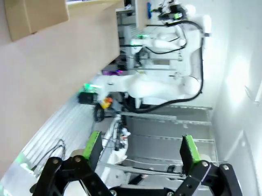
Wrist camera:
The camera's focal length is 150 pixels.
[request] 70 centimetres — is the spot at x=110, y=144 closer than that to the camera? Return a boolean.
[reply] False
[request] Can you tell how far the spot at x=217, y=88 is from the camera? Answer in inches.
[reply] Close to 130.8 inches.
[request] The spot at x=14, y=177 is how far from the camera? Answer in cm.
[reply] Its depth is about 36.2 centimetres.
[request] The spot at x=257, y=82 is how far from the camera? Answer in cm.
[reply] That's 166.1 centimetres.
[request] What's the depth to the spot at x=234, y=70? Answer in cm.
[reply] The depth is 243.1 centimetres.
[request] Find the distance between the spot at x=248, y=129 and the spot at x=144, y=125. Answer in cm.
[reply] roughly 232.5 centimetres
